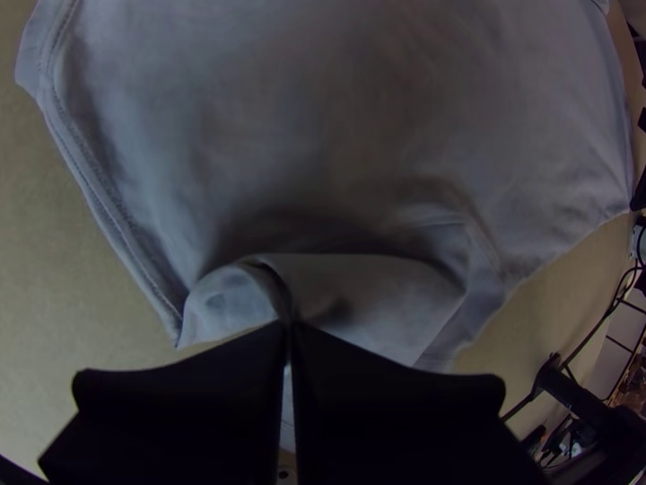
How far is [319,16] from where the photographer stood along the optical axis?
0.118m

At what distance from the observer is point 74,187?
10.4 cm

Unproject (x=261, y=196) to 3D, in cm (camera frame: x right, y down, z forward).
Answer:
(-2.6, -2.0, 12.9)

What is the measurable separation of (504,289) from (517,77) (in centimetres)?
14.8

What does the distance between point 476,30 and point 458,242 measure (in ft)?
0.452

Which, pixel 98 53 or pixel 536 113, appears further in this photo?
pixel 536 113

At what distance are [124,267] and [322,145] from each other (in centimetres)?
10.6

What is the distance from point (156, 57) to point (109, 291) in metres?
0.109

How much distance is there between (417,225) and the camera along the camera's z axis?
154mm

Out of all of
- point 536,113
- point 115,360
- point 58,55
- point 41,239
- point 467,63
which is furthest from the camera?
point 536,113

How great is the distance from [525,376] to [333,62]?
1.072ft

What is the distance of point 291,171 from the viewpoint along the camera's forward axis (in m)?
0.131

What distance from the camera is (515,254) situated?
0.188 m

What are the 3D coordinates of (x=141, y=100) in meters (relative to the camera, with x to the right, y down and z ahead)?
(-0.073, -0.060, 0.102)

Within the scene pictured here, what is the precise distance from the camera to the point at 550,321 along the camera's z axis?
0.239 m

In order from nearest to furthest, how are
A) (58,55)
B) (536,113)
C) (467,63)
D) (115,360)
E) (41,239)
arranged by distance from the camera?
(58,55) → (41,239) → (115,360) → (467,63) → (536,113)

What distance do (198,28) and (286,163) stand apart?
0.242 feet

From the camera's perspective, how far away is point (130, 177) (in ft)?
0.361

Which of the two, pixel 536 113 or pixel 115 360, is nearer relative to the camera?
pixel 115 360

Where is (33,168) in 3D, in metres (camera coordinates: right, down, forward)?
(-0.133, -0.036, 0.094)

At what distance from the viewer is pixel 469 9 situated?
0.462 ft

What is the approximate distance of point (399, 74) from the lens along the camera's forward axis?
0.450ft

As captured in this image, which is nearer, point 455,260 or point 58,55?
point 58,55
